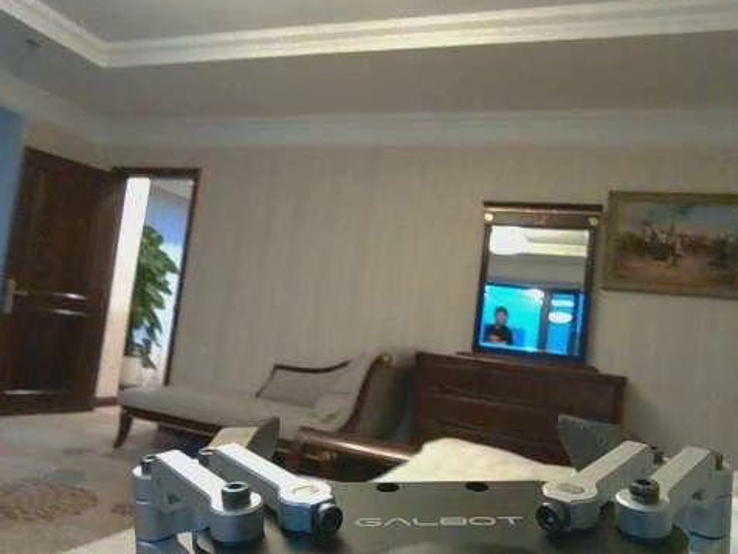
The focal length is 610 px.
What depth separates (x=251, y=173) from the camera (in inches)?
182.87

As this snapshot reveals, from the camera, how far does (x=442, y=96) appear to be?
3824mm

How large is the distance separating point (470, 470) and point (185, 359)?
352.7cm

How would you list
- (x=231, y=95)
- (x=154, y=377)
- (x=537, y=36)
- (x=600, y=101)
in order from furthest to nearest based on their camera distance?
1. (x=154, y=377)
2. (x=231, y=95)
3. (x=600, y=101)
4. (x=537, y=36)

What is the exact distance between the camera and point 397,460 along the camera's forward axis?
6.463ft

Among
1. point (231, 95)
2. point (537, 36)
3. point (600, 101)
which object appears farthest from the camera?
point (231, 95)

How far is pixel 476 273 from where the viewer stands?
12.809ft

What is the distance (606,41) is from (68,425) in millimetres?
4183

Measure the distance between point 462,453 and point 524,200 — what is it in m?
2.431

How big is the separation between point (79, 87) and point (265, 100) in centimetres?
137.1

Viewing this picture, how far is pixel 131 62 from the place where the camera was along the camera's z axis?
390.3 cm

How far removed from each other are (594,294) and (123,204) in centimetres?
377.1

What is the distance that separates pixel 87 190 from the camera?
16.159 ft

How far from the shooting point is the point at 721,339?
10.967 feet

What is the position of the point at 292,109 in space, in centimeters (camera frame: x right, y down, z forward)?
(-54.4, -118.9, 438.5)

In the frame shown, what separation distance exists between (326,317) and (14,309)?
228.4 cm

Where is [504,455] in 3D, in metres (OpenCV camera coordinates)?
(0.398, 0.524, 1.773)

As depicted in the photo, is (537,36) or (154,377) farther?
(154,377)

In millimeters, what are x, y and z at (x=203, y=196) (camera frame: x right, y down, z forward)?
(-1278, -623, 4786)

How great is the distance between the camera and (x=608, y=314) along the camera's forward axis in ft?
11.754

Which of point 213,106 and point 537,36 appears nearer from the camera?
point 537,36

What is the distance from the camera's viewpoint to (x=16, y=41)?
12.358 feet

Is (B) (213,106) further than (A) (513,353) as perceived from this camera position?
Yes
